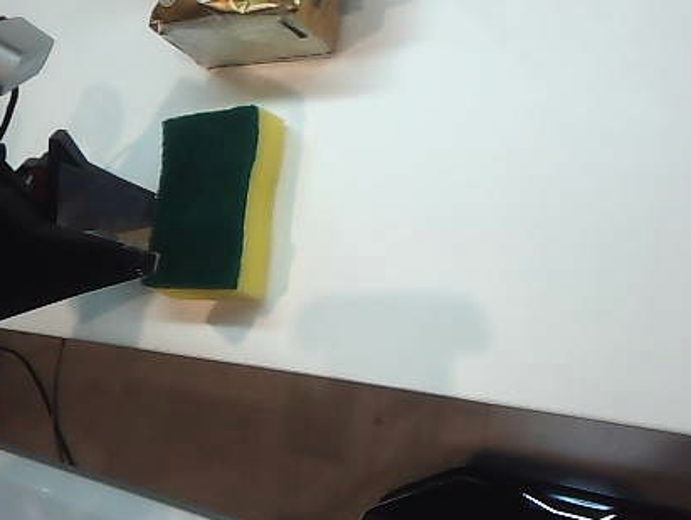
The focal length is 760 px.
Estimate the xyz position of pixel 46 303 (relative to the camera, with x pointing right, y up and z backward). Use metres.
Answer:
(-0.147, -0.022, -0.367)

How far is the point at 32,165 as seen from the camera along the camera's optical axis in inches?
17.31

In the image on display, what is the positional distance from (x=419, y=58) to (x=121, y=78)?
0.754ft

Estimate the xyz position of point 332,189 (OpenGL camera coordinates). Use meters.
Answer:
(-0.007, 0.038, -0.410)

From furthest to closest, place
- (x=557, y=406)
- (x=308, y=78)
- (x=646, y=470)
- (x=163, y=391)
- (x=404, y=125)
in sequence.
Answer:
(x=163, y=391) → (x=646, y=470) → (x=308, y=78) → (x=404, y=125) → (x=557, y=406)

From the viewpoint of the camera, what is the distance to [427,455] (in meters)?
1.197

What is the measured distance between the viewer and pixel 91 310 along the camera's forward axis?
494 millimetres

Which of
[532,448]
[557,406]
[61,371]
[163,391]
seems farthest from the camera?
[61,371]

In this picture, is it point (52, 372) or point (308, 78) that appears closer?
point (308, 78)

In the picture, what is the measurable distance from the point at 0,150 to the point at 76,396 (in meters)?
1.368

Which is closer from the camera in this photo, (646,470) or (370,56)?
(370,56)

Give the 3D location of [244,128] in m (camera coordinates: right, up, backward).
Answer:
(-0.055, 0.071, -0.413)

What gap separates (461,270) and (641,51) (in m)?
0.120

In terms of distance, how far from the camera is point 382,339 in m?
0.377

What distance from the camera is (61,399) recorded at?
1.671 metres

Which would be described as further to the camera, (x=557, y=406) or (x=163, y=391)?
(x=163, y=391)

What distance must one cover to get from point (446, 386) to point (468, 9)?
0.610ft

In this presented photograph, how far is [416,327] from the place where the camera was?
0.369 meters

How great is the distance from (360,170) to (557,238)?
4.35 inches

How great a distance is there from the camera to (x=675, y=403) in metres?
0.306

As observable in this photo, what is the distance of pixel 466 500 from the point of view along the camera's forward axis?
41.07 inches

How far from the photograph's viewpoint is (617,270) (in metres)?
0.327

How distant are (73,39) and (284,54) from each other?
213 mm
